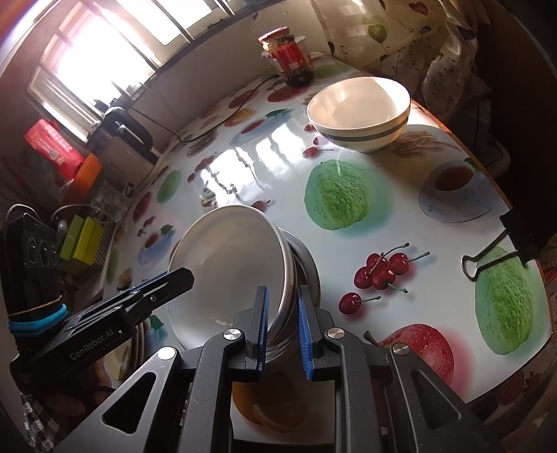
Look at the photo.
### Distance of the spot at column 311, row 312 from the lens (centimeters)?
approx. 9.4 cm

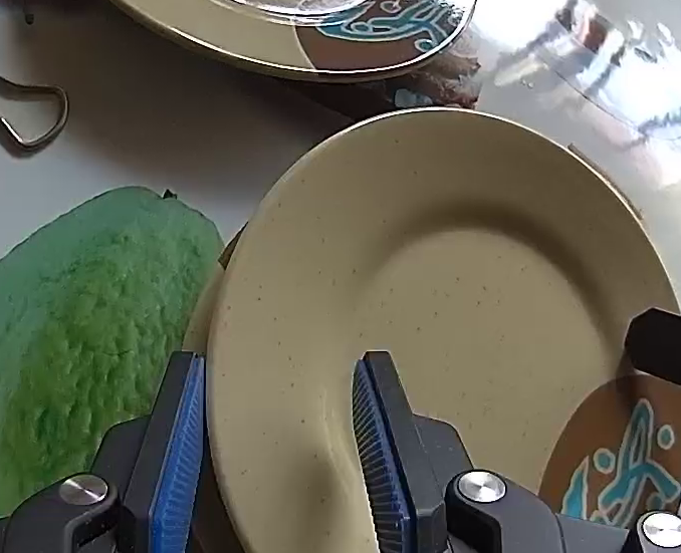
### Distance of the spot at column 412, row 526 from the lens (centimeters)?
approx. 7.7 cm

